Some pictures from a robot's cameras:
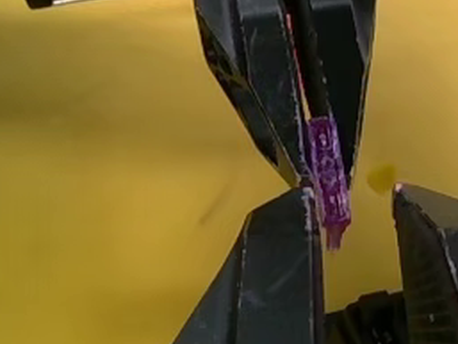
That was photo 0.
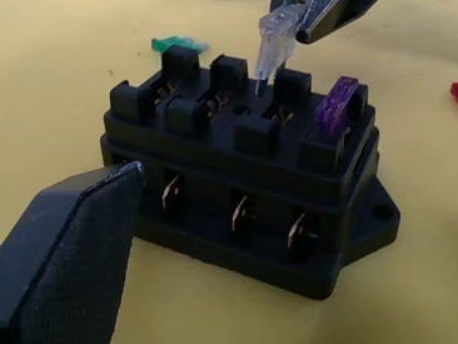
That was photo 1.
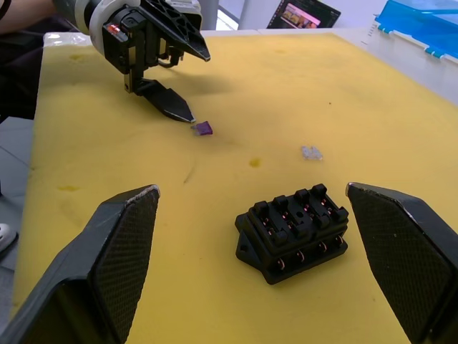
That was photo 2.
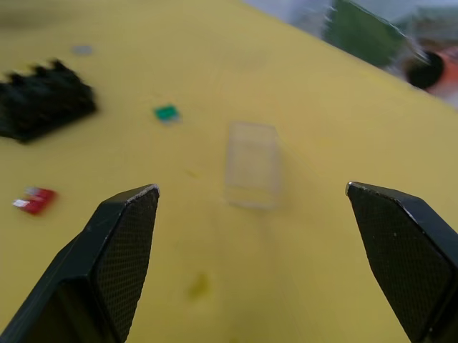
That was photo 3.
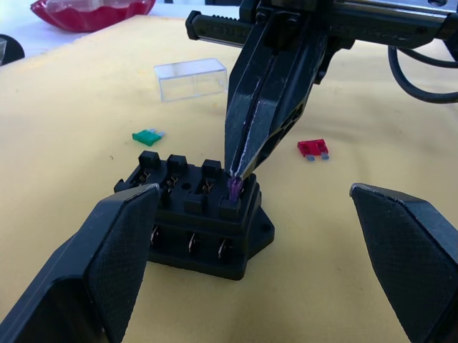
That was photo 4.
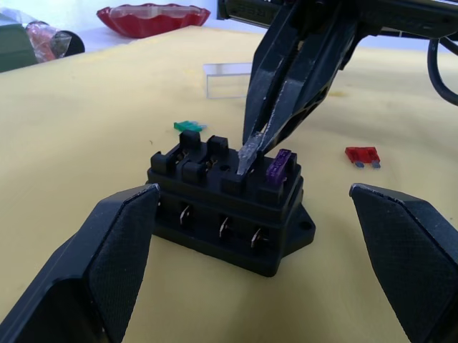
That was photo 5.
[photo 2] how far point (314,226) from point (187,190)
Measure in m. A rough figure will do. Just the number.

0.10

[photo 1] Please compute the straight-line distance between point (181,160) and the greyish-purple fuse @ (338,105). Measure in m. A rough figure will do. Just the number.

0.04

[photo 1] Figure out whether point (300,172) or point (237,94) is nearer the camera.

point (300,172)

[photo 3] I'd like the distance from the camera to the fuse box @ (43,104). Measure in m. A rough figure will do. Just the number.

0.21

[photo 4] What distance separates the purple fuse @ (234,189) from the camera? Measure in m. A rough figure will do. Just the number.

0.12

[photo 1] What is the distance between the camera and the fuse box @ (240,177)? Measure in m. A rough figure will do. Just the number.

0.12

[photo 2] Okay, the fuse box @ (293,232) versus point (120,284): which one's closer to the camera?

point (120,284)

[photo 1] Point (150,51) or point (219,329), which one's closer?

point (219,329)

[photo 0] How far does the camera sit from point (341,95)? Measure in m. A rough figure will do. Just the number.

0.12

